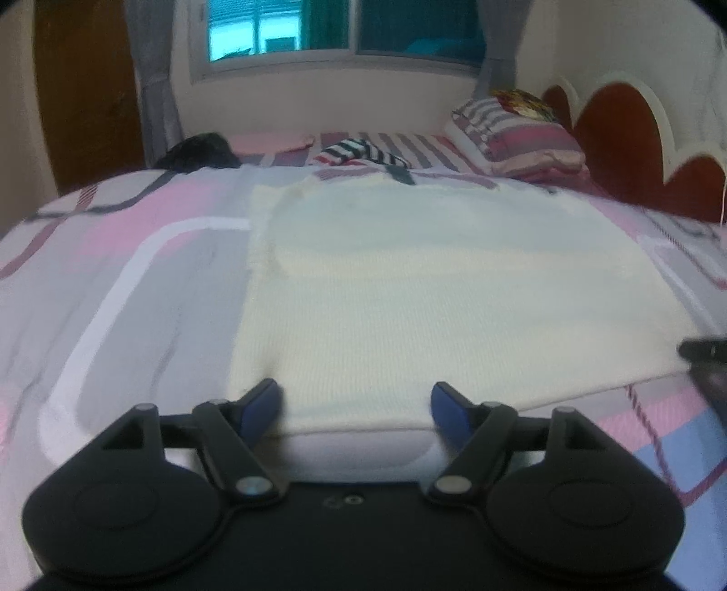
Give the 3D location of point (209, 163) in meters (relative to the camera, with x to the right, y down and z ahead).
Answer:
(-0.355, -0.356, 0.716)

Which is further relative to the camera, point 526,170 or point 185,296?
point 526,170

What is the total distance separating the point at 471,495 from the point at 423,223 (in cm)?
26.1

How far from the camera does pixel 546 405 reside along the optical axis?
15.1 centimetres

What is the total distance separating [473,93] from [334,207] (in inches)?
73.58

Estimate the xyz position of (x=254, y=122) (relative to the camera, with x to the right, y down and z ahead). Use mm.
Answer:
(-557, -1029, 1598)

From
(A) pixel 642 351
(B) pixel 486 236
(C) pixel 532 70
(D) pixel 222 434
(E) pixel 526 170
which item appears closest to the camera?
(D) pixel 222 434

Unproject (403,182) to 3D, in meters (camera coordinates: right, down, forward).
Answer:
(0.057, -0.150, 0.376)

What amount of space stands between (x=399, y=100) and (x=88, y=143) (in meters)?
1.924

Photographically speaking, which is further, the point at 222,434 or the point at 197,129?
the point at 197,129

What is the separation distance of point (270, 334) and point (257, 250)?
3.52 inches

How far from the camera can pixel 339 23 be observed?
1.355 metres

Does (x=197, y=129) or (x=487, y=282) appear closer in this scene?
(x=487, y=282)

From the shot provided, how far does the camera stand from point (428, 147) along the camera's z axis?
1.483 metres

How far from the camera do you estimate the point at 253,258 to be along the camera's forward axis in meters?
0.238

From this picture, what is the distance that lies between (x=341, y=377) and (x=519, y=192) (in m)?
0.348

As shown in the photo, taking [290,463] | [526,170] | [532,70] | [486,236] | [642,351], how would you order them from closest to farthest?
[290,463]
[642,351]
[486,236]
[526,170]
[532,70]

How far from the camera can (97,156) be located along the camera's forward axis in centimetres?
148.3

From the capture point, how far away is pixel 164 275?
0.736 feet

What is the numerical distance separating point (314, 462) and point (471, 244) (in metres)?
0.212

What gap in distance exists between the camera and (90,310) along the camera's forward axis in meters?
0.190

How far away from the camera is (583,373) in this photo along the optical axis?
166 mm

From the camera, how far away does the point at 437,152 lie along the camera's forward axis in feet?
4.668
